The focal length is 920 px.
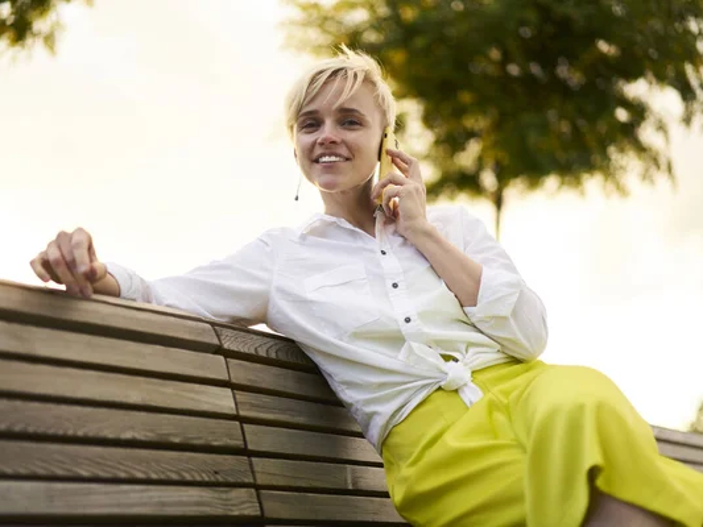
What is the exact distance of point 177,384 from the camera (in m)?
2.58

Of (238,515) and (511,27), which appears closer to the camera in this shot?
(238,515)

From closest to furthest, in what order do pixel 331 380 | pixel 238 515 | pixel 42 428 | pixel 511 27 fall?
pixel 42 428 < pixel 238 515 < pixel 331 380 < pixel 511 27

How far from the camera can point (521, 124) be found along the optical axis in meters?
12.4

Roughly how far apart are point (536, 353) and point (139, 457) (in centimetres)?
132

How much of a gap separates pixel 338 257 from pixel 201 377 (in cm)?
70

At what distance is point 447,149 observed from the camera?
13148mm

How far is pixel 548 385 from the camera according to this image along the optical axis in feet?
8.21

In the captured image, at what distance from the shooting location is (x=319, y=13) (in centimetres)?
1275

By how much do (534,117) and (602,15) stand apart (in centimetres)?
157

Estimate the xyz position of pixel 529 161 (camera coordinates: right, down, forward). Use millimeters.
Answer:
(2442, -1402, 12660)

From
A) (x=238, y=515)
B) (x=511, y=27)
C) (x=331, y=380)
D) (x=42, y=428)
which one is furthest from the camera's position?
(x=511, y=27)

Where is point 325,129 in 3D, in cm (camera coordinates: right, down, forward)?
(-9, -47, 323)

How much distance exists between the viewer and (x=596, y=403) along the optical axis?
90.5 inches

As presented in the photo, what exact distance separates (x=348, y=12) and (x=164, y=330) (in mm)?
10764

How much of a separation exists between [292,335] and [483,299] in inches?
25.9

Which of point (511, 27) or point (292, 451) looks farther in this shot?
point (511, 27)

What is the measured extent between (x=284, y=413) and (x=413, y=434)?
430 millimetres

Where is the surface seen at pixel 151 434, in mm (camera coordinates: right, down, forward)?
(-523, 446, 2397)

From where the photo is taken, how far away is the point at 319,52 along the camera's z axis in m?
12.7

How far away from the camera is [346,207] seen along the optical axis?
3.33 meters

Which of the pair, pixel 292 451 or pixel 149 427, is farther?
pixel 292 451

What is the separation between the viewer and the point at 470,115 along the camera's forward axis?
12.9 metres
